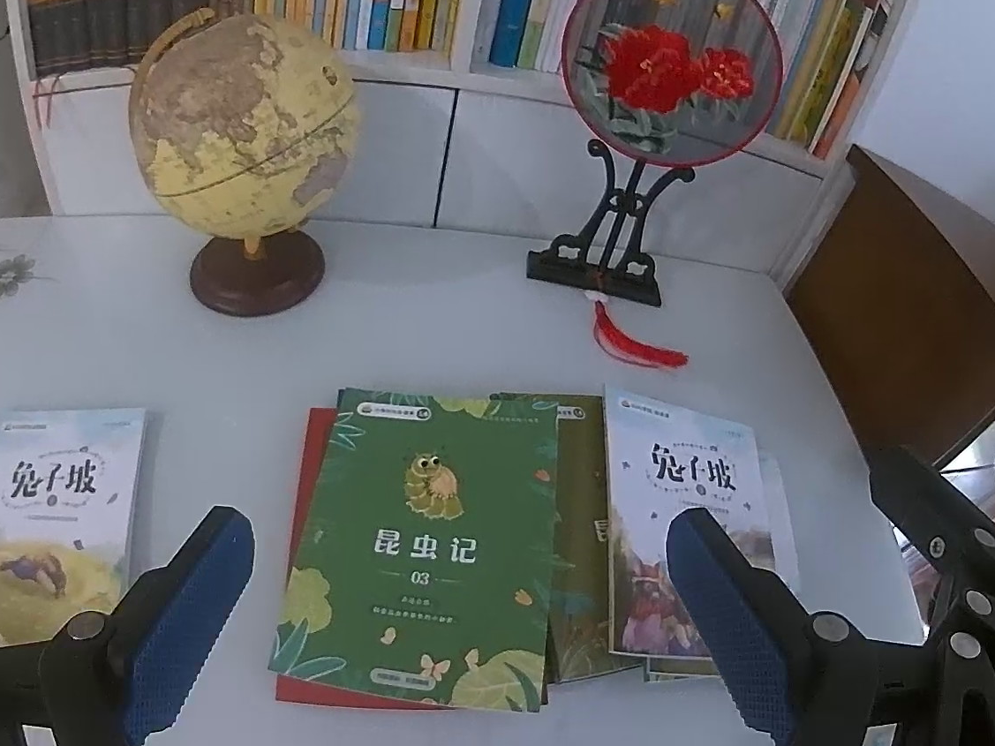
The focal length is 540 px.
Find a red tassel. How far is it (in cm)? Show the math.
Position in the image: (617, 343)
Edges: (594, 321), (670, 368)
Span in pixels = sqrt((670 - 594)^2 + (368 - 321)^2) = 89 px
Physical span: about 9.3 cm
Distance = focal length * physical span / span in pixels = 540 * 9.3 / 89 = 56.4 cm
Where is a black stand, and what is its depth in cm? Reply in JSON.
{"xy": [562, 264], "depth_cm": 58.1}
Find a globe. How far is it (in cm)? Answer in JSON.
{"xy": [244, 112], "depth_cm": 32.1}
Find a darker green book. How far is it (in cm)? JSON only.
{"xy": [420, 567], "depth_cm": 32.9}
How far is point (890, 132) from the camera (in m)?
0.496
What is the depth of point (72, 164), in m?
0.495
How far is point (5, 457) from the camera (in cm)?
33.2
